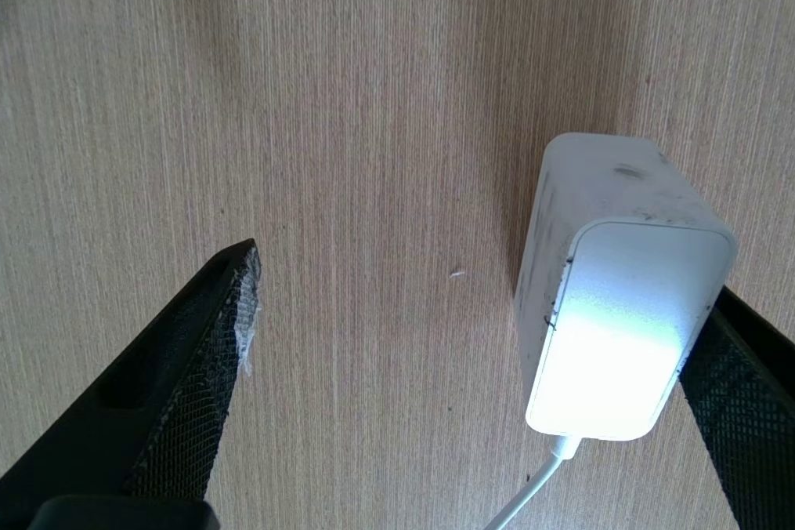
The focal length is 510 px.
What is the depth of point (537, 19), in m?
0.128
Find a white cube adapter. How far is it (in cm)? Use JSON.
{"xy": [630, 245], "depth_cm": 8.7}
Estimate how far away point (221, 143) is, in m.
0.140
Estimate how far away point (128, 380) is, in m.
0.078
